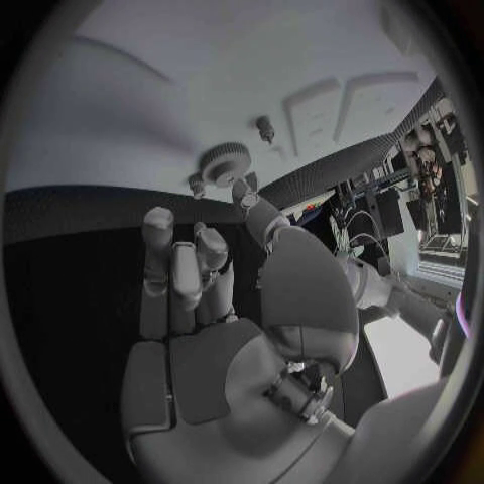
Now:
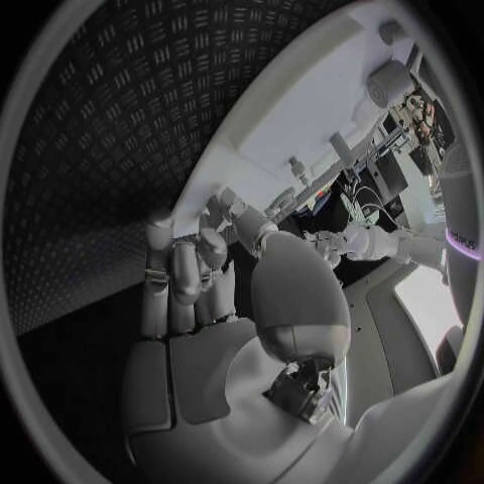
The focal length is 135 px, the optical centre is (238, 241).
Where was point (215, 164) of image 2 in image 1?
out of view
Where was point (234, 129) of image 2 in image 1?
out of view
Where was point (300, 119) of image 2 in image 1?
out of view
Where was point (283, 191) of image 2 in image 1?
[219, 144]
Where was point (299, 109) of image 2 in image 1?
out of view
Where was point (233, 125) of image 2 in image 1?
out of view
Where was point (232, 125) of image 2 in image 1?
out of view
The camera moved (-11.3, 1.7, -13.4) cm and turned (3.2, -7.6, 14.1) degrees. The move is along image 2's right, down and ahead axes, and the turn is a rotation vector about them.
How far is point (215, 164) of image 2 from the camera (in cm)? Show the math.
In image 1: out of view, so can't triangulate
Depth ≈ 9.4 cm
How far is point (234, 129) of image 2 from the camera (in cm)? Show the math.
In image 1: out of view, so can't triangulate
Depth ≈ 7.0 cm
